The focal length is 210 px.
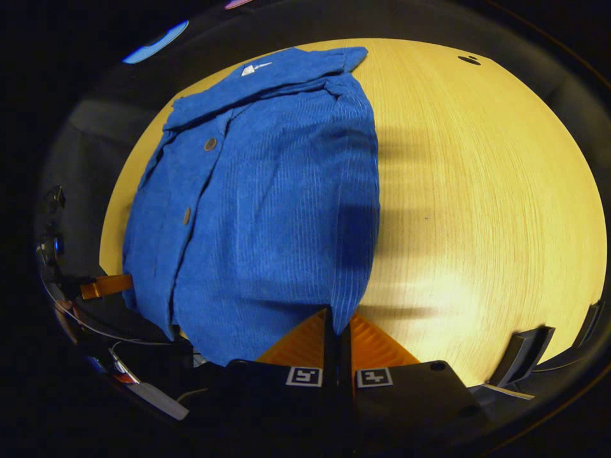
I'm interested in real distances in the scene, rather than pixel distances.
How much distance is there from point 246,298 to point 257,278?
0.92 inches

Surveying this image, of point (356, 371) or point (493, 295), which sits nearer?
point (356, 371)

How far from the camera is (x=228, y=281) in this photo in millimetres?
172

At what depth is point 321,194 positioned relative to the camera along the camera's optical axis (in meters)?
0.162

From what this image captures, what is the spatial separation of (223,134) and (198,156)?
0.050 metres

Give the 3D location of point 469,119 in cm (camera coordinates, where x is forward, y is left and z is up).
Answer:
(14.0, -17.7, 14.5)

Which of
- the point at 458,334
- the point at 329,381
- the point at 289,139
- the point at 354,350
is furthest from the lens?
the point at 289,139

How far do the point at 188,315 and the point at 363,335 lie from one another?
0.188 meters

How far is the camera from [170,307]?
199 millimetres

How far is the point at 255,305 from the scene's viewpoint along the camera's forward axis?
0.524 ft

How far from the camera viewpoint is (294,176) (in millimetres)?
176

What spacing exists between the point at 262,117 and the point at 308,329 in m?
0.256

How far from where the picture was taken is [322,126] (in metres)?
0.179

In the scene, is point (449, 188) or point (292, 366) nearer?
point (292, 366)

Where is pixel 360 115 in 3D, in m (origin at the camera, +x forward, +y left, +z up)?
(0.165, -0.049, 0.127)

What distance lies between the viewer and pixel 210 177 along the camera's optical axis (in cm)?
21.5

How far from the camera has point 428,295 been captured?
0.417 ft
